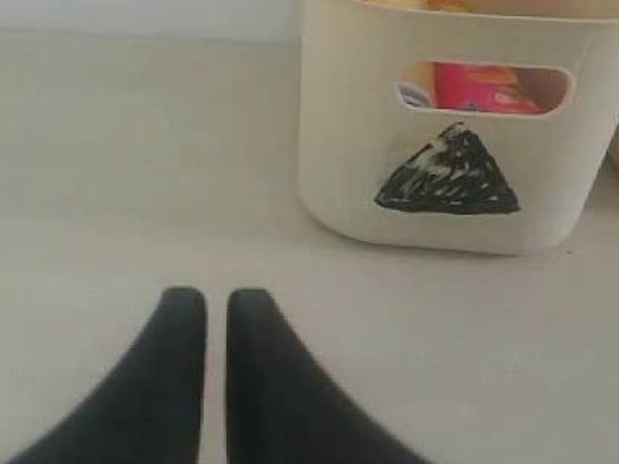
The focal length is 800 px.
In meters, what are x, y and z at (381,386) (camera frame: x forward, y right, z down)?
(0.373, 0.032, 0.069)

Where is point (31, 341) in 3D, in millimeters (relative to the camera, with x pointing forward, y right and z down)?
(375, -131, 52)

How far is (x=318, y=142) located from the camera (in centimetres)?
42.5

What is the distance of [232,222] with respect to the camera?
1.521 ft

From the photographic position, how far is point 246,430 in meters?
0.08

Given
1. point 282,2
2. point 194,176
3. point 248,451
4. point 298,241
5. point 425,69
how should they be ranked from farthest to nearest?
point 282,2 → point 194,176 → point 298,241 → point 425,69 → point 248,451

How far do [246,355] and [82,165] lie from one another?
17.08 inches

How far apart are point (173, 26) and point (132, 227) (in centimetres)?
27.3

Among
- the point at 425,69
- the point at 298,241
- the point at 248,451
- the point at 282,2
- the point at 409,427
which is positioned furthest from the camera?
the point at 282,2

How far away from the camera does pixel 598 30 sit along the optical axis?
36.0 centimetres

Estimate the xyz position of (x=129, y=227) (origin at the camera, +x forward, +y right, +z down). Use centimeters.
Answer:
(45.3, -10.3, -0.2)

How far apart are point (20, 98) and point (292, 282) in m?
0.28

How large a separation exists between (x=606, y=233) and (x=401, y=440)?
8.27 inches

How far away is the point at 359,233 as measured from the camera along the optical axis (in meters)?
0.45

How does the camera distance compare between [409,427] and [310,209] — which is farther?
[310,209]

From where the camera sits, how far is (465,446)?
0.35 m

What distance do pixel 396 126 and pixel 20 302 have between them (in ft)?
0.68

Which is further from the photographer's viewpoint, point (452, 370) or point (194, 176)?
point (194, 176)

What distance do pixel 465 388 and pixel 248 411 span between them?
0.31 metres

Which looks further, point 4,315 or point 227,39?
point 227,39

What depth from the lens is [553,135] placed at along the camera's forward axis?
40.2cm

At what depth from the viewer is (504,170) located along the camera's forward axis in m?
0.41

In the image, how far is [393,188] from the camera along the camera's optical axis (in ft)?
1.39
